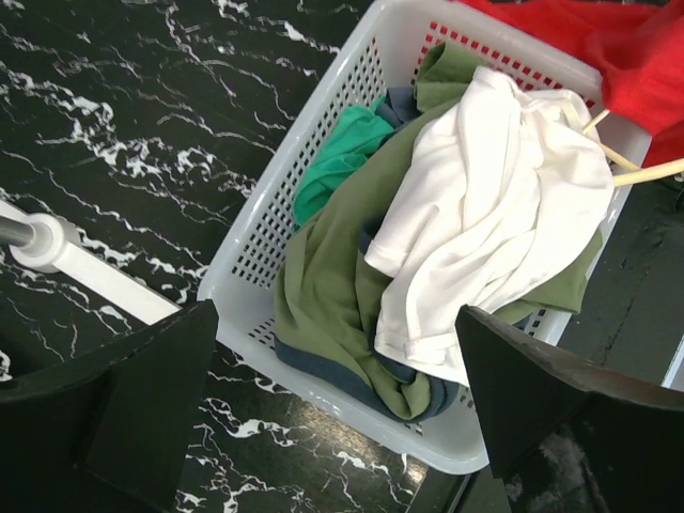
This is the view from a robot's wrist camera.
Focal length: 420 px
the basket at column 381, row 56 offset from gripper (L/R) - 4 cm to the right
the basket forward distance from tips along the gripper's axis - 33 cm
the red cloth at column 633, row 43 lateral offset relative to the gripper - 24 cm to the right
gripper advance to level with the red cloth at column 633, row 43 - 28 cm
